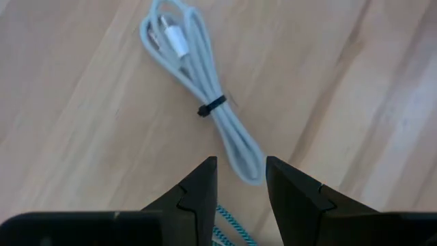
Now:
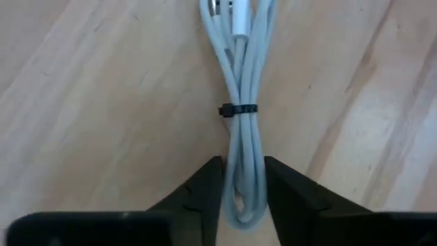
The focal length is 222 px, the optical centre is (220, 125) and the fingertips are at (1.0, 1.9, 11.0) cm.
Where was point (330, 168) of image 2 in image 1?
[317, 144]
